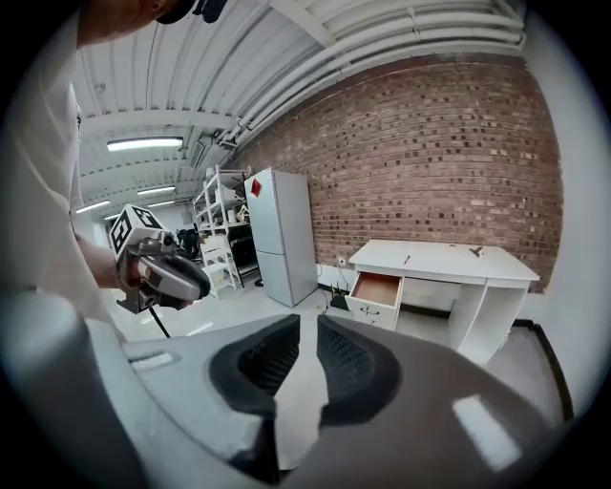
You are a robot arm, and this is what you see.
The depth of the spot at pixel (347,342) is 7cm.
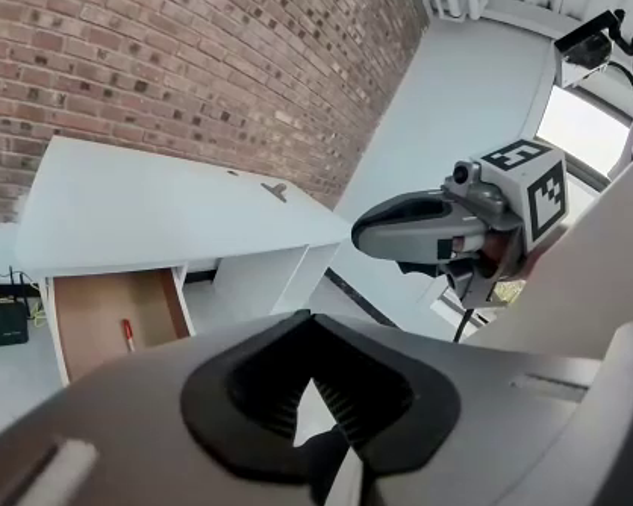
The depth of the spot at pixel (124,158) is 58cm.
